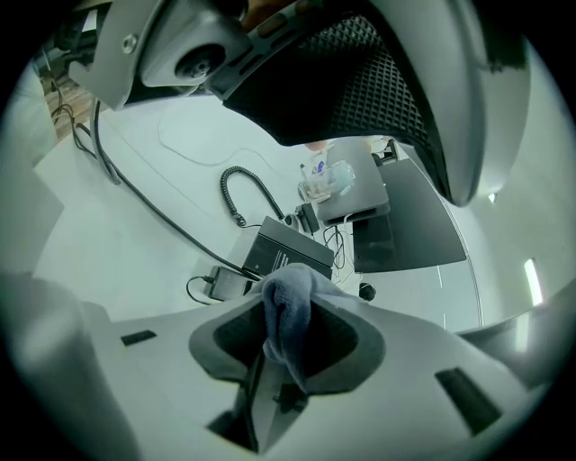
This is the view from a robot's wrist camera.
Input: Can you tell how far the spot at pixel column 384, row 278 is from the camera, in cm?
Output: The depth is 199.7 cm.
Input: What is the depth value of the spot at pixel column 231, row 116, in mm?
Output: Somewhere near 284 mm.
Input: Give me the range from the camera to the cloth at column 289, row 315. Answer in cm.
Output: Somewhere near 7.7 cm.
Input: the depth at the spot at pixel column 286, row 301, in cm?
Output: It's about 8.1 cm away.
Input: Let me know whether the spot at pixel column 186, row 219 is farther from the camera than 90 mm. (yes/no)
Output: yes
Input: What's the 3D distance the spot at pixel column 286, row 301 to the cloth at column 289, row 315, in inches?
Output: It comes to 0.4 in.
